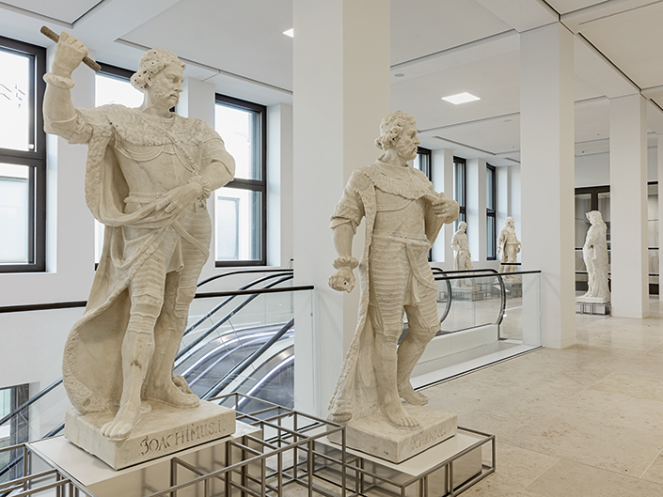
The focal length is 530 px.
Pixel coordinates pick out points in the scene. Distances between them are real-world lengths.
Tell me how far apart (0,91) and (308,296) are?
5.89 metres

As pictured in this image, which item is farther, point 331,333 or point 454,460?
point 331,333

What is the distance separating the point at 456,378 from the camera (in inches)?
208

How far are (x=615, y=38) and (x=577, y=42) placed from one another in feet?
1.70

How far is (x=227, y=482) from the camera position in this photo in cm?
245

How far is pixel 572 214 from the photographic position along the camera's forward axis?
22.8ft

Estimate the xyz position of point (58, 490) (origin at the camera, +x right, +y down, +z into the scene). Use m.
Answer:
(-1.11, 0.99, 2.15)

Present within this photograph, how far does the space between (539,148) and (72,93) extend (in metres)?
6.11

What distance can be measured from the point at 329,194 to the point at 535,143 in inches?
166

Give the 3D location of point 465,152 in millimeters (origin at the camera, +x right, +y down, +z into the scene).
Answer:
(4094, -2938, 16184)

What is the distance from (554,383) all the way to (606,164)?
13422 mm

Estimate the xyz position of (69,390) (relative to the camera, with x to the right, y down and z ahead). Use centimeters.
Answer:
(-119, 64, 240)

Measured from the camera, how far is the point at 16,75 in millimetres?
7290

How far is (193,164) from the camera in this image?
8.07ft

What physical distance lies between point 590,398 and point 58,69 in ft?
14.6

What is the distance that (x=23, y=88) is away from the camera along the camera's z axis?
7.35 m

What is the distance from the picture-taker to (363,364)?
2.93 m

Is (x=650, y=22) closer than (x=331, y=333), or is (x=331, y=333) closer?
(x=331, y=333)

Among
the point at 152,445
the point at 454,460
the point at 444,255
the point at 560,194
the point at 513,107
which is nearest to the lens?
the point at 152,445

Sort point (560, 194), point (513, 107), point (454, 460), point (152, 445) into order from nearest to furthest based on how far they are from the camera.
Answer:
point (152, 445) → point (454, 460) → point (560, 194) → point (513, 107)

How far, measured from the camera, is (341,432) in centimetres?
273

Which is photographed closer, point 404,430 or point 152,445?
point 152,445

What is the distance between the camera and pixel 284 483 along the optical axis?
283 cm
